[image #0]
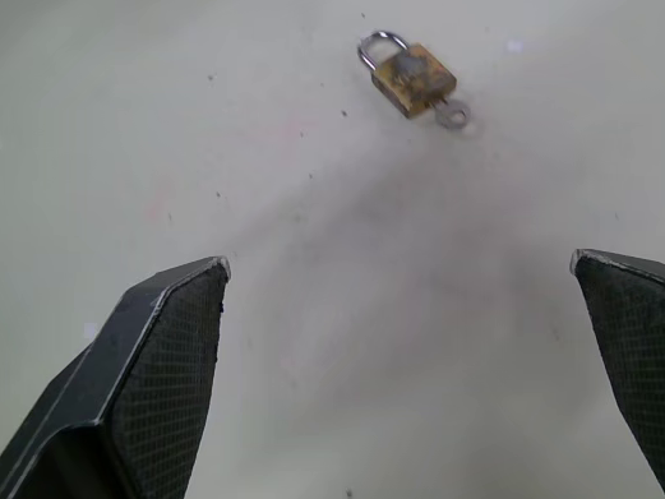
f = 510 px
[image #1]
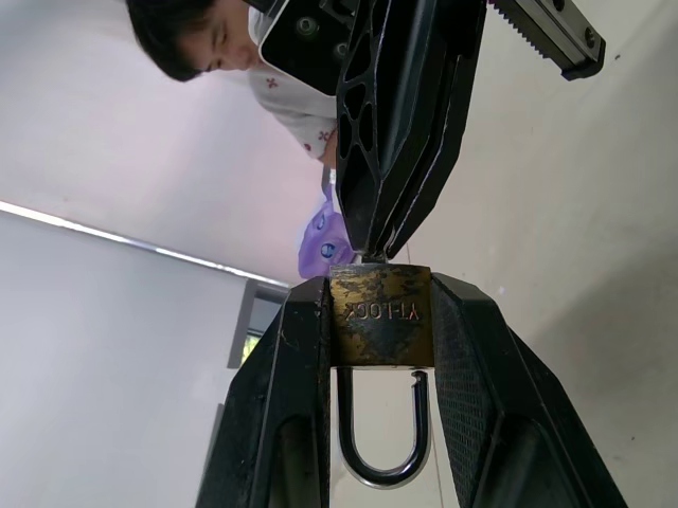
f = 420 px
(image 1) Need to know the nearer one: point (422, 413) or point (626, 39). It's point (422, 413).
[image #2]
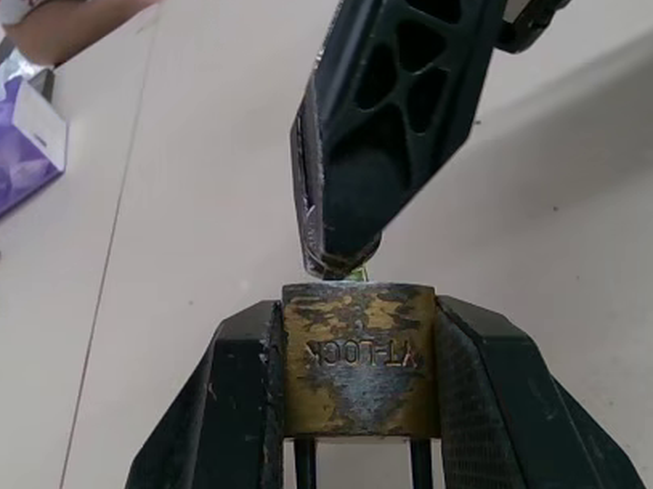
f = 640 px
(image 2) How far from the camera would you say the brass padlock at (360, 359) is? Close to 9.3 cm.
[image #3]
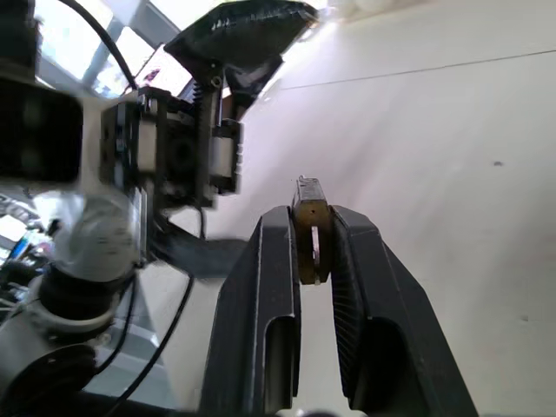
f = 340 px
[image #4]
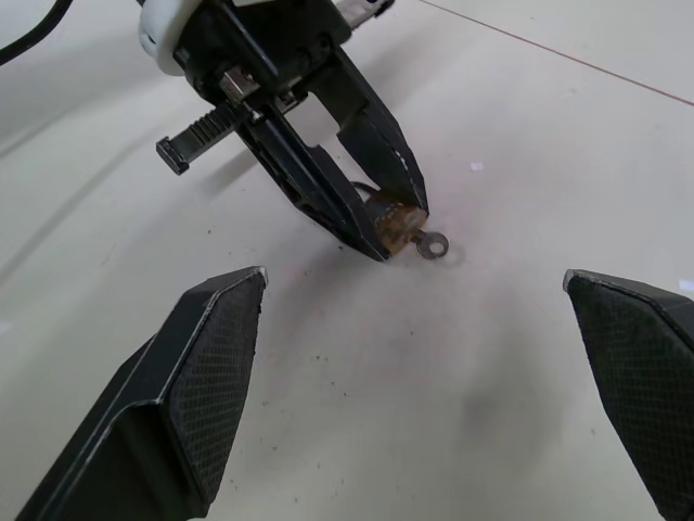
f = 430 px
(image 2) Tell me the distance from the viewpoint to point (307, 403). Estimated at 9.0 cm.
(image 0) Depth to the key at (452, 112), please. Estimated at 17.9 cm.
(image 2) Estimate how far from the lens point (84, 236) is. Somewhere near 39.6 cm.
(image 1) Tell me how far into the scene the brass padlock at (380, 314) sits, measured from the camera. Close to 9.2 cm.
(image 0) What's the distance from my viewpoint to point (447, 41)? Its depth is about 19.4 cm.
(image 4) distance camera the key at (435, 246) 16.0 cm, roughly.
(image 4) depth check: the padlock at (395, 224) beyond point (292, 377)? Yep
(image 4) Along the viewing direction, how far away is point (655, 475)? It's roughly 7.0 cm from the lens.
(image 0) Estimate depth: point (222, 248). Looks like 16.9 cm.
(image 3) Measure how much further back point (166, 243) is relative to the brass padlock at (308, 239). The gap is 5.3 cm.
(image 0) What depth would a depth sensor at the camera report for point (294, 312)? Roughly 15.3 cm from the viewpoint.
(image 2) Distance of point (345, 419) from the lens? Its depth is about 9.0 cm.
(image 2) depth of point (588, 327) Depth: 19.6 cm.
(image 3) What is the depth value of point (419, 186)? About 24.0 cm from the camera.
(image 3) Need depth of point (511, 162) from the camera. Estimated at 19.7 cm.
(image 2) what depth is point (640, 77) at Close to 25.3 cm.
